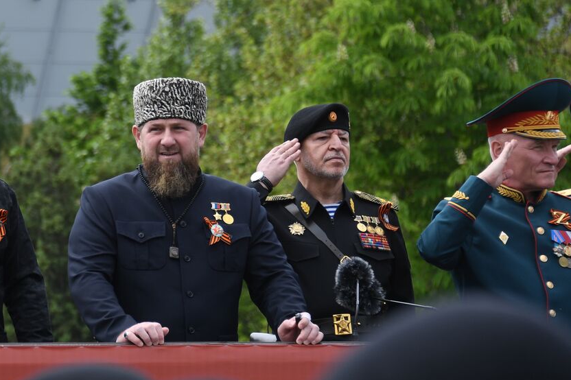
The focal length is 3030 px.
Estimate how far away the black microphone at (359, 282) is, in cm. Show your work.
Opposite edges: (357, 256), (357, 316)
Real size parallel to the image plane ≈ 27.6 cm
Size in the image = 316 - 256 = 60 px
Depth = focal length * real size / size in the image = 3030 * 27.6 / 60 = 1393.8 cm
